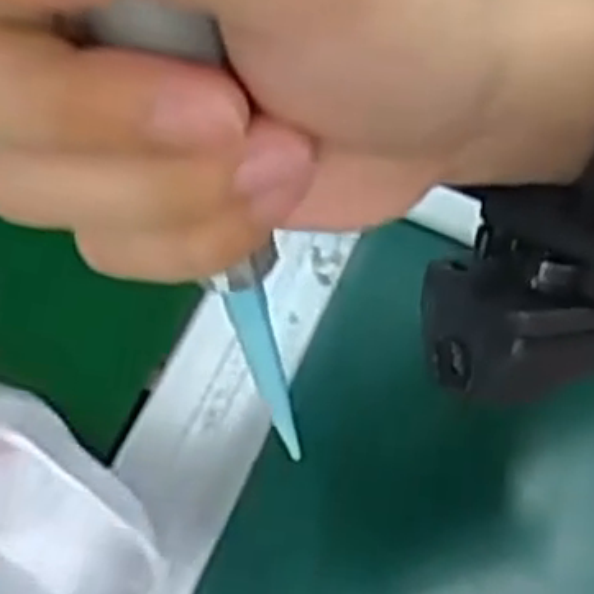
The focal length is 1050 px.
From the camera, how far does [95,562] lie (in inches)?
12.46

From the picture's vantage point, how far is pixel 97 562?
31.7 centimetres

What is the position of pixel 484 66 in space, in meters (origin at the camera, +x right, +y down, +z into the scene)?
(0.032, -0.039, 0.172)

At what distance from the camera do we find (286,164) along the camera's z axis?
16.7 cm

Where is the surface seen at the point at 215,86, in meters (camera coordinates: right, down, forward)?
(-0.012, -0.032, 0.155)

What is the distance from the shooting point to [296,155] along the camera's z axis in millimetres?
167

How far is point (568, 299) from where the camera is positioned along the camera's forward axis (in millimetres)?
222

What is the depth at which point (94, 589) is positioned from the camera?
1.033ft

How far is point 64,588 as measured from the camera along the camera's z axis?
0.313m

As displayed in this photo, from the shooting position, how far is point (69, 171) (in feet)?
0.548

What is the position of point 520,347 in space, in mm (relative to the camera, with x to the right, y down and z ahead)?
(46, 10, 216)

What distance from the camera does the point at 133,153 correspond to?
163 mm
